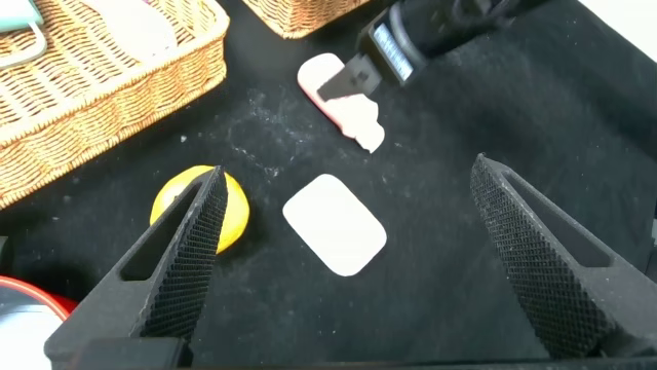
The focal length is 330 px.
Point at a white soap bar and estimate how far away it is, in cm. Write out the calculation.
Location: (336, 225)
Opposite edges: (302, 189), (369, 261)
Size in the image = √((369 − 302)² + (261 − 189)²) = 98 px
True size ≈ 8.8 cm
Depth = focal length × true size ÷ size in the image = 330 × 8.8 ÷ 98 = 29.6 cm
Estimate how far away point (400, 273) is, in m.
0.306
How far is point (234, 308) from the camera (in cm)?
26.0
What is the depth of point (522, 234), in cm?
9.1
